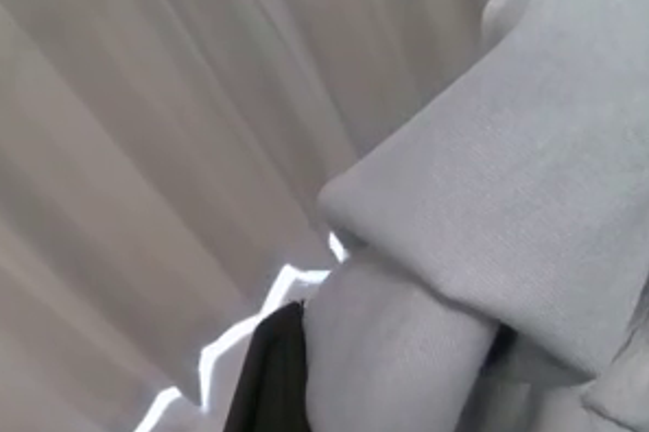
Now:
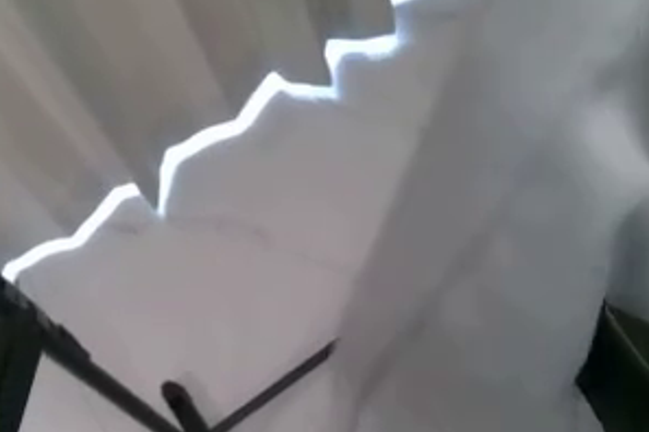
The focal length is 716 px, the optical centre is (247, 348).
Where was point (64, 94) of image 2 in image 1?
[103, 324]
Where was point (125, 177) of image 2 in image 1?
[167, 382]
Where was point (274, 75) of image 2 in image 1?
[288, 267]
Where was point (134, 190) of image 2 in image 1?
[176, 393]
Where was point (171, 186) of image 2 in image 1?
[210, 382]
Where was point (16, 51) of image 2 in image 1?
[58, 298]
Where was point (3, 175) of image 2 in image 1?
[59, 402]
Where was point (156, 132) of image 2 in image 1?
[189, 337]
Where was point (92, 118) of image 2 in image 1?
[131, 339]
